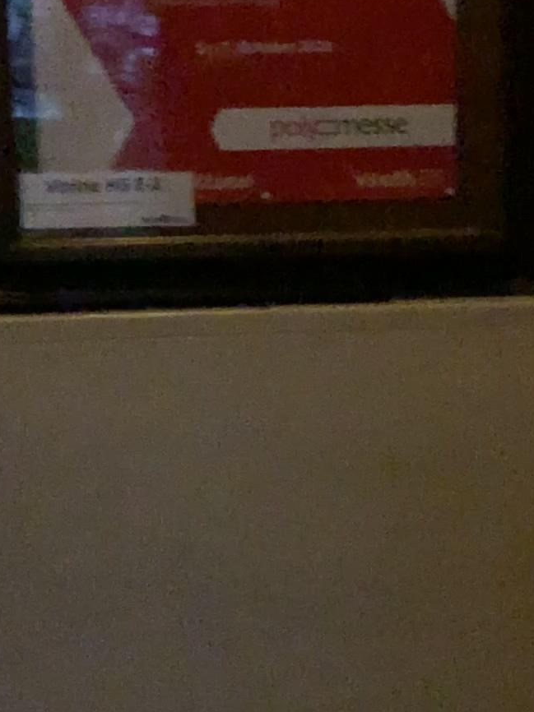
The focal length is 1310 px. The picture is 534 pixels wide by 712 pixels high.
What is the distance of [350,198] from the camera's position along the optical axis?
1.95 m

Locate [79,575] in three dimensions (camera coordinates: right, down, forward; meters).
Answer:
(-0.27, 0.32, 1.96)

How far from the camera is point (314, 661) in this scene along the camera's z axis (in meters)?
2.01

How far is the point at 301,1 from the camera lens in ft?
6.26

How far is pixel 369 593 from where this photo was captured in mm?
1991

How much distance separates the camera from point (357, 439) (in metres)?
1.93

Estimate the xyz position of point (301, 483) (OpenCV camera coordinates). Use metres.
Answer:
(0.05, 0.19, 1.95)

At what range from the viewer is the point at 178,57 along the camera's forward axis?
192 cm

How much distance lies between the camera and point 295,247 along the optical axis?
74.4 inches

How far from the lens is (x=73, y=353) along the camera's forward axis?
1.90m

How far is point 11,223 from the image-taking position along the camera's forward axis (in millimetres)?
1872
